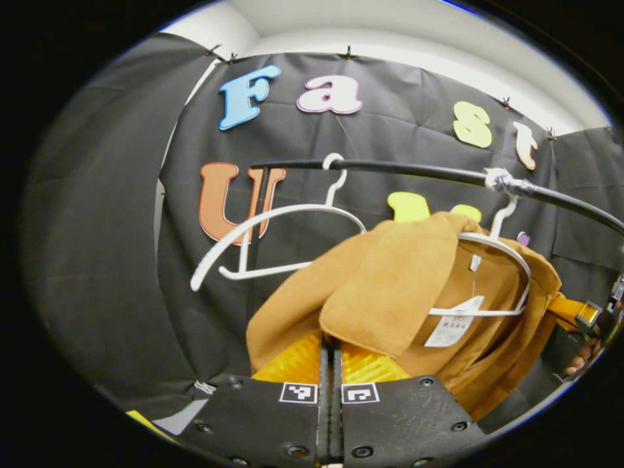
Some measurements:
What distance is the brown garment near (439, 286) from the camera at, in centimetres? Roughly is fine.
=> ~11 cm
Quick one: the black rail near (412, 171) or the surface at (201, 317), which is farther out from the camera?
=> the surface at (201, 317)
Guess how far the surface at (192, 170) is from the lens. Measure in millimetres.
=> ~624 mm
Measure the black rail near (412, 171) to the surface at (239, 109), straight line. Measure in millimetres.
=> ~697 mm
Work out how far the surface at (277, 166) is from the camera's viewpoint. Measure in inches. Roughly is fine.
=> ~15 in
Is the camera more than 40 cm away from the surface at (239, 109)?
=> yes
